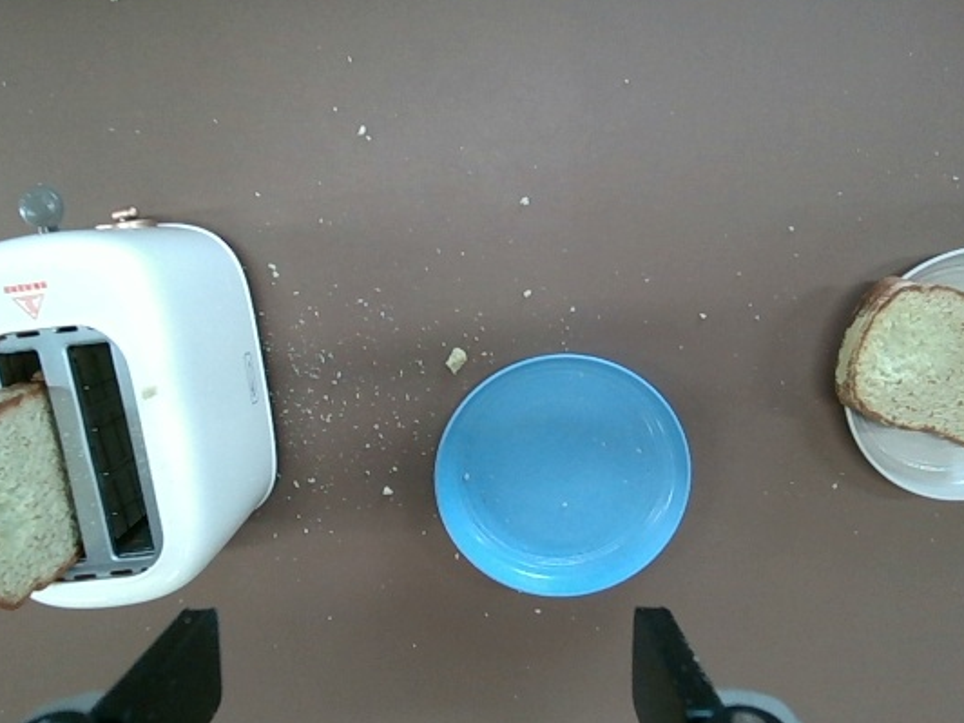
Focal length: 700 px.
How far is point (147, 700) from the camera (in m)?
0.116
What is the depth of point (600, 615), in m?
0.591
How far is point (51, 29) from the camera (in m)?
0.506
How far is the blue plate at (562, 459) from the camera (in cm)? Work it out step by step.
True size: about 19.7 cm
Opposite edges: (435, 474), (689, 474)
Apparent size = 689 - 435 = 254 px
Distance from the camera = focal length * true size / apparent size = 700 * 19.7 / 254 = 54.3 cm
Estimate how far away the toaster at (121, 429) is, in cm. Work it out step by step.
True size: about 21.5 cm
Opposite edges: (72, 231), (163, 594)
Apparent size = sqrt((163 - 72)^2 + (594 - 231)^2) = 374 px
Distance from the camera = focal length * true size / apparent size = 700 * 21.5 / 374 = 40.2 cm
